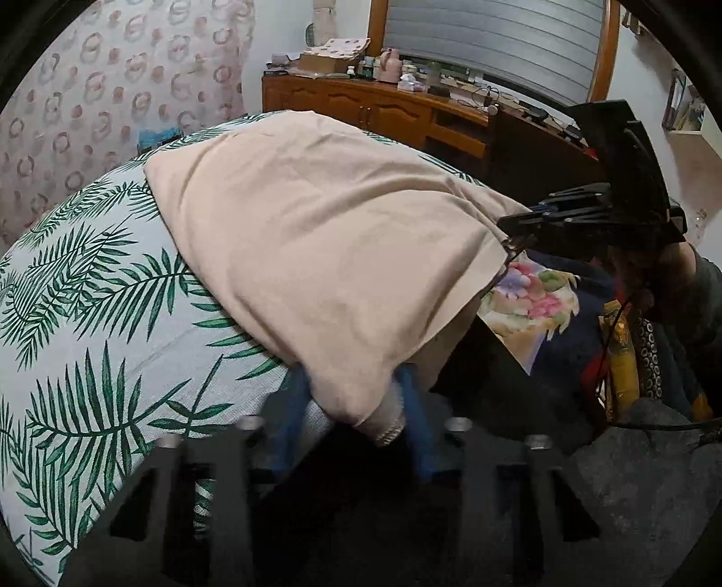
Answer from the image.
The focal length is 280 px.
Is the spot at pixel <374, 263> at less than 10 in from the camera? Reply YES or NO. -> YES
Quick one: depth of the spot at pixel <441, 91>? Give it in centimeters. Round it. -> Roughly 117 cm from the viewpoint.
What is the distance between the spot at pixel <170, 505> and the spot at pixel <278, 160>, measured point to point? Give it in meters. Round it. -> My estimate is 0.25 m.
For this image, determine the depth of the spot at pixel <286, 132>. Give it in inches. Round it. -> It's 10 in away.
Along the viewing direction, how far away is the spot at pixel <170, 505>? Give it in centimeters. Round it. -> Somewhere near 4 cm.
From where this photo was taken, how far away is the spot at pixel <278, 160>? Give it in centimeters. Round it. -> About 22 cm from the camera.
